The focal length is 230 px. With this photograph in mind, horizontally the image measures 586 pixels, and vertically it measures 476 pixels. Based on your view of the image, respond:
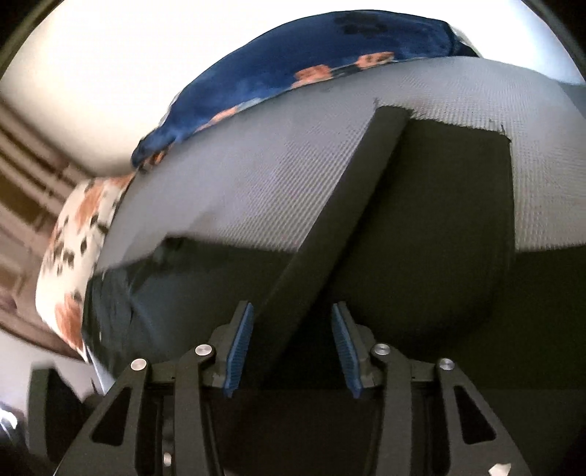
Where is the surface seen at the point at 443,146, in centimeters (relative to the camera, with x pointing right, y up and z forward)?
(13.5, 9.2, 15.3)

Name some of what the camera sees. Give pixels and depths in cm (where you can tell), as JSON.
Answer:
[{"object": "pants", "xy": [421, 227], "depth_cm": 13.9}, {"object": "dark blue floral blanket", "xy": [293, 70], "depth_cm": 27.0}, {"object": "leg hem", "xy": [454, 125], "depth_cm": 15.6}, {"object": "white floral pillow", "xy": [77, 234]}]

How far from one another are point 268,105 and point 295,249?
286 millimetres

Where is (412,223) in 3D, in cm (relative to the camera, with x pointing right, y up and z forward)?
(8.4, 1.8, 14.3)

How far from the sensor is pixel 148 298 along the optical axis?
0.790ft

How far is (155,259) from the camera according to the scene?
0.262m

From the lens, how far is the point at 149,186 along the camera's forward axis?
473mm

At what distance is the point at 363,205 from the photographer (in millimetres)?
157

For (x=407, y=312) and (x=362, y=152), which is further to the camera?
(x=362, y=152)

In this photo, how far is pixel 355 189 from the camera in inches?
6.47

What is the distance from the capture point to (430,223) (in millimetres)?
136

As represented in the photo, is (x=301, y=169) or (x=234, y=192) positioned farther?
(x=234, y=192)

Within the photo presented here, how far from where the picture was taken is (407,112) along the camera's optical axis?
17.9 centimetres

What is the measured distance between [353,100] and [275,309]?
10.31 inches

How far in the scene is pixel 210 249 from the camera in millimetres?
223

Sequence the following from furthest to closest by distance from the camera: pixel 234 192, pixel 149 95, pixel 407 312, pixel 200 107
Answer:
1. pixel 149 95
2. pixel 200 107
3. pixel 234 192
4. pixel 407 312

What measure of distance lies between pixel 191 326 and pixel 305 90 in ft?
1.192

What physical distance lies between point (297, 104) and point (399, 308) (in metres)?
0.303
